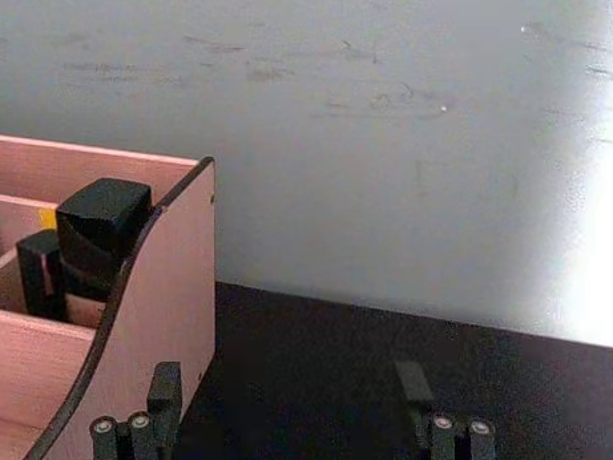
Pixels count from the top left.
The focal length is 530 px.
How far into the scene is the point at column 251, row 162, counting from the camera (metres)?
0.384 m, roughly.
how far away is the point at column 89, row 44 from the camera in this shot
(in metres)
The camera is 0.360 m from the point at column 89, row 44.
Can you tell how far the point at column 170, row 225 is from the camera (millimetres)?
Maybe 235 mm.
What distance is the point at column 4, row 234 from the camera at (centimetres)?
I'd estimate 25.9 cm.
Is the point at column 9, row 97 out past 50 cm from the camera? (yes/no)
No.
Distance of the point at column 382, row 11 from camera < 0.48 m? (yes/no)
Yes.
